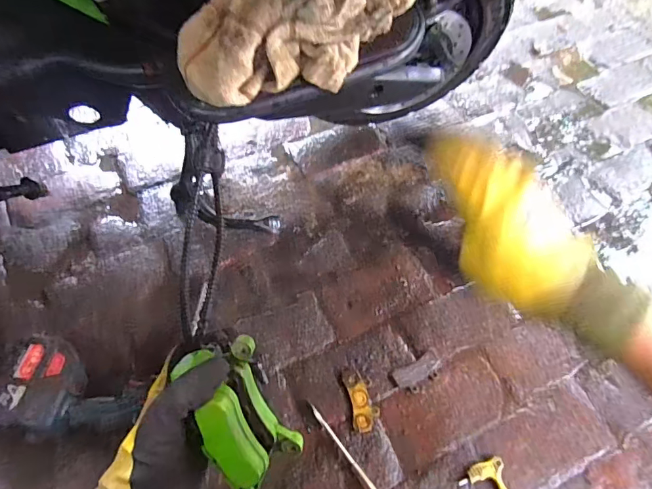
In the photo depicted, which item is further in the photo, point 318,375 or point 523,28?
point 523,28

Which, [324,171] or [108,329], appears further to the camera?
[324,171]

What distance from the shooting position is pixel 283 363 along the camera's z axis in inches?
27.46

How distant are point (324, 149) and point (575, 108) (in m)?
0.587

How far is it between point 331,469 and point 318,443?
0.036 metres

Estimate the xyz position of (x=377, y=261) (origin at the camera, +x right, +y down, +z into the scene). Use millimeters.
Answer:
(87, 26, 798)

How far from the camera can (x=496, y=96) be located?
3.323ft

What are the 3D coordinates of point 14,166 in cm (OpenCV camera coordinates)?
(-58.4, -14.7, 78.8)

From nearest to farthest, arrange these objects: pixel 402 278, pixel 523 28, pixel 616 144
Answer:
1. pixel 402 278
2. pixel 616 144
3. pixel 523 28

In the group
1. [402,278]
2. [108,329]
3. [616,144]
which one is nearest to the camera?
[108,329]

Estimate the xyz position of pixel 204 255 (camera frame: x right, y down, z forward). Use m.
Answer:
(-0.214, 0.015, 0.767)

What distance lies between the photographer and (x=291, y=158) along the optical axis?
87.5 cm

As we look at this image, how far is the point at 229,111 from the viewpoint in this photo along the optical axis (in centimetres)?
37.1

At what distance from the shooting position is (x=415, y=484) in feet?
2.135

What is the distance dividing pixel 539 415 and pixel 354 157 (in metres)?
0.530

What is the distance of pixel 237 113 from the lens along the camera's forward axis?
37.5cm

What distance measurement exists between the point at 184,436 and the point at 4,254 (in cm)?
56.5

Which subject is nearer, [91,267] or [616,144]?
[91,267]

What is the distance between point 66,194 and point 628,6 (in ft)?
4.820

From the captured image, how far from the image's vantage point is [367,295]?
2.516 ft

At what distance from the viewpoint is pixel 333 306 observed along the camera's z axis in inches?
29.57

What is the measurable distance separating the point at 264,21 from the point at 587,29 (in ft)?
3.758

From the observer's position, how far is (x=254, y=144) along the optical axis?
873 mm
